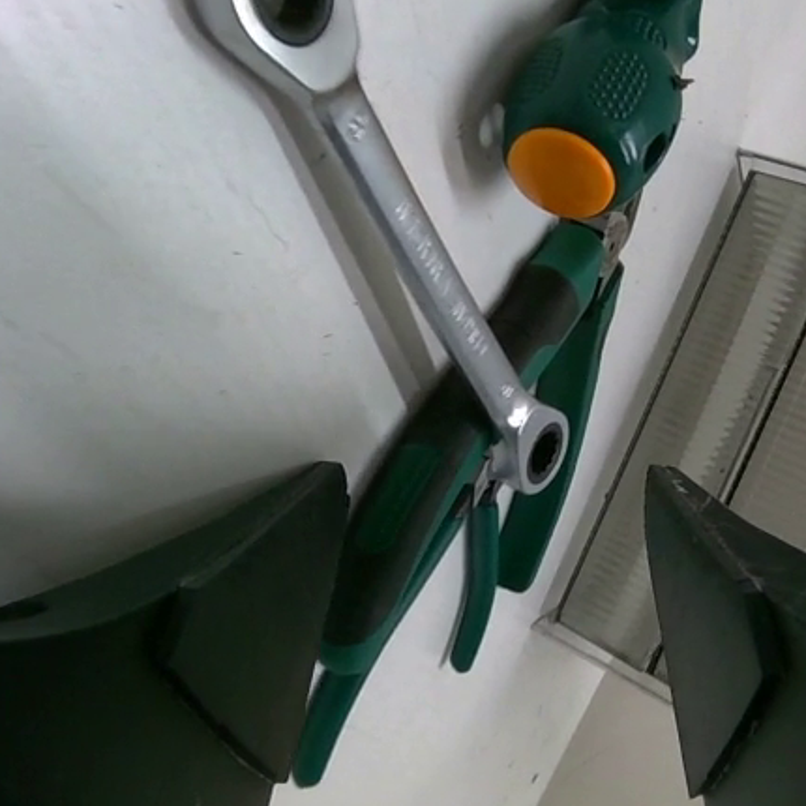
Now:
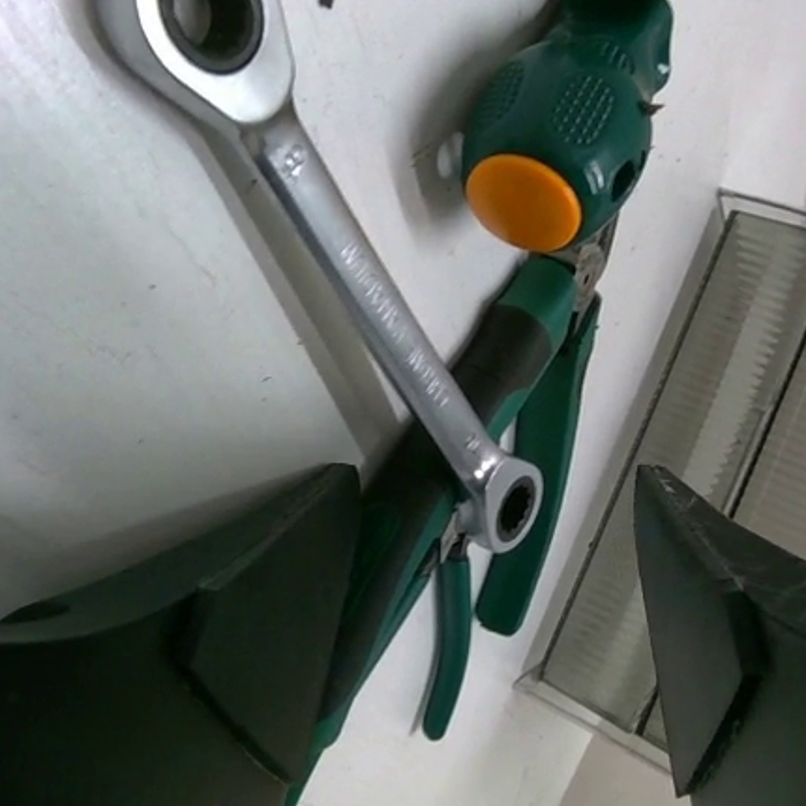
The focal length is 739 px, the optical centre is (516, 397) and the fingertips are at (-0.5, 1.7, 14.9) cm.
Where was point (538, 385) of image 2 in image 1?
[565, 342]
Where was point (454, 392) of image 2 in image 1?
[492, 342]
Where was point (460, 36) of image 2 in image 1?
[503, 13]
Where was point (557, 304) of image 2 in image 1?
[586, 266]
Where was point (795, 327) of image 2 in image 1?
out of view
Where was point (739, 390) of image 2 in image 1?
[752, 347]
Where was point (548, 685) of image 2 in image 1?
[563, 626]
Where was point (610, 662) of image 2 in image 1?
[622, 605]
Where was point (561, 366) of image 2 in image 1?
[585, 328]
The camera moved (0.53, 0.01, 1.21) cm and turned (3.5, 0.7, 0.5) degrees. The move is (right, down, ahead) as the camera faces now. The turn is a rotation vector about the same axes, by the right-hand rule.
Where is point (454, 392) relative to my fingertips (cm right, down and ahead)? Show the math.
Same point in image 1: (492, 342)
Lens distortion: small
With the camera's turn undone = (492, 342) rotated by (-3.5, -0.7, -0.5) degrees = (483, 387)
Disparity in x = 483 − 454 = 29 px
Pixels from centre = 483 − 516 = -33 px
Depth = (focal length × move right − pixels from centre × move ahead) / disparity = (739 × 0.53 − (-33) × 1.21) / 29 = (391.67 − (-39.93)) / 29 = 431.6 / 29 = 14.9 cm
Right of the camera = (x − centre x) × depth / focal length = (454 − 516) × 14.9 / 739 = -1.3 cm
Down from the camera = (y − centre y) × depth / focal length = (392 − 397) × 14.9 / 739 = -0.1 cm
From the fingertips = (right, down, depth) − fingertips = (-1.3, -0.1, 14.9) − (-0.5, 1.7, 14.9) = (-0.8, -1.8, 0.0) cm
Would closing now pinch that exact spot? maybe
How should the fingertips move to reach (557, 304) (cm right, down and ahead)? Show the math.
Same point in image 1: (586, 266)
Lens distortion: small
With the camera's turn undone = (586, 266) rotated by (-3.5, -0.7, -0.5) degrees = (575, 312)
Disparity in x = 575 − 557 = 18 px
Pixels from centre = 575 − 516 = 59 px
Depth = (focal length × move right − pixels from centre × move ahead) / disparity = (739 × 0.53 − 59 × 1.21) / 18 = (391.67 − 71.39) / 18 = 320.28 / 18 = 17.8 cm
Right of the camera = (x − centre x) × depth / focal length = (557 − 516) × 17.8 / 739 = 1.0 cm
Down from the camera = (y − centre y) × depth / focal length = (304 − 397) × 17.8 / 739 = -2.2 cm
From the fingertips = (right, down, depth) − fingertips = (1.0, -2.2, 17.8) − (-0.5, 1.7, 14.9) = (1.5, -3.9, 2.9) cm
Would closing now pinch that exact spot? no
